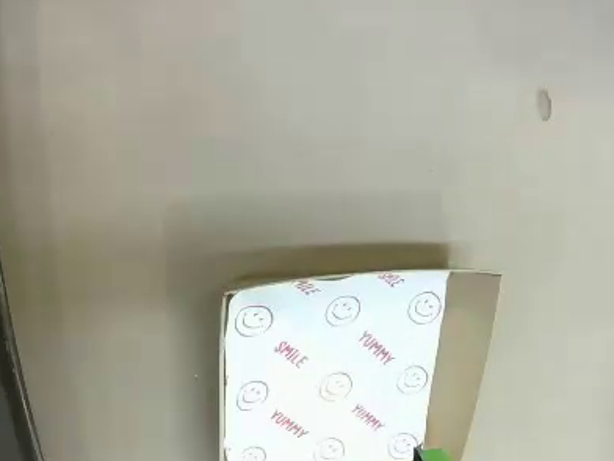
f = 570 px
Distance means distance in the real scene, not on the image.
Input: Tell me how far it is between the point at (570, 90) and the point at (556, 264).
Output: 4 in
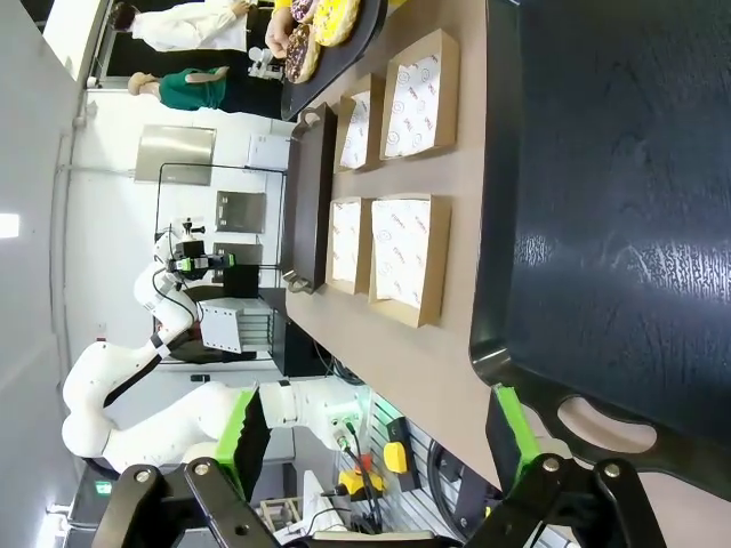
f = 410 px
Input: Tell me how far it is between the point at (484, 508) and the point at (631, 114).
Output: 22 in
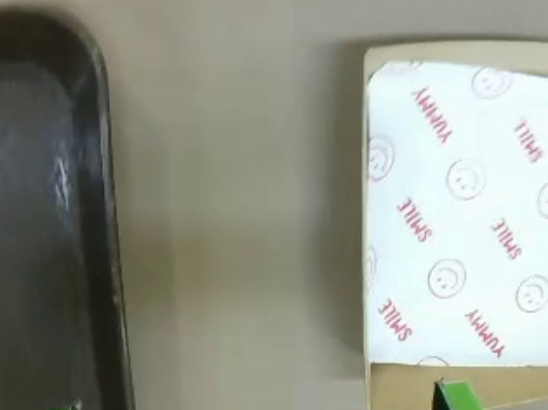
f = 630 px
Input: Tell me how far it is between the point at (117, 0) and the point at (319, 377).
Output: 7 in
